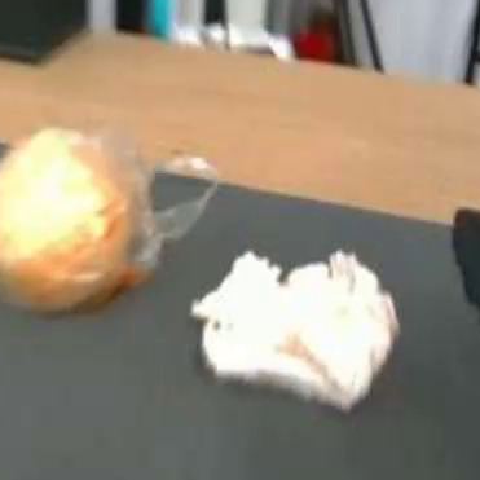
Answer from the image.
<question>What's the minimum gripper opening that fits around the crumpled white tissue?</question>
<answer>59 mm.</answer>
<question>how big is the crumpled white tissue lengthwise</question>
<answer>89 mm.</answer>
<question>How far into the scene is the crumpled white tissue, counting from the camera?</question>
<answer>266 mm.</answer>
